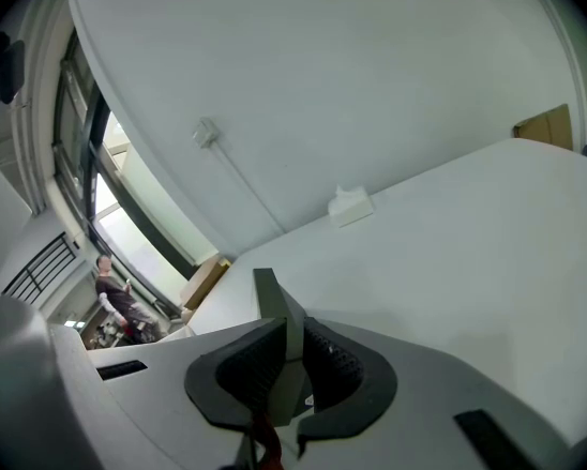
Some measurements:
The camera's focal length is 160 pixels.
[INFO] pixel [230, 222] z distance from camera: 71.3 cm.
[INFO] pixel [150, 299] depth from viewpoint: 243.4 cm.
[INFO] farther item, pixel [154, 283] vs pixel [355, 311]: Pixel [154, 283].
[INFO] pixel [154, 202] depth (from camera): 120.4 cm.
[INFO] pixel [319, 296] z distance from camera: 27.5 cm.
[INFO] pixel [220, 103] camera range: 45.7 cm.
